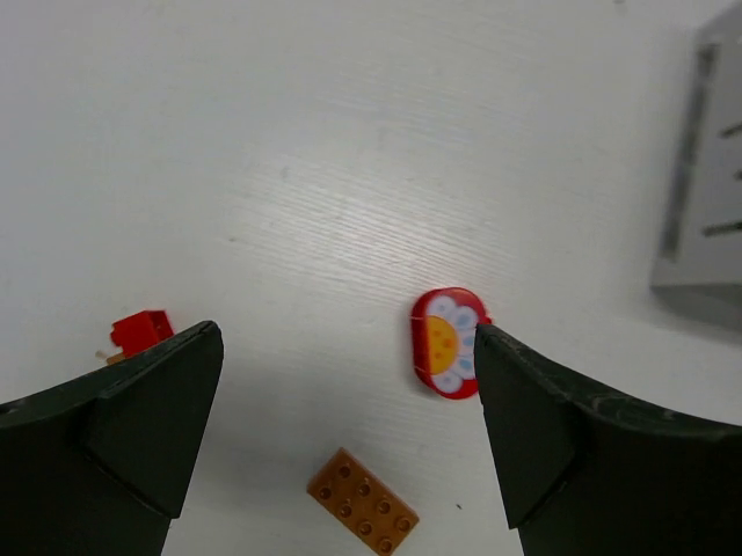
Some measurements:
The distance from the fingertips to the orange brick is 16 centimeters.
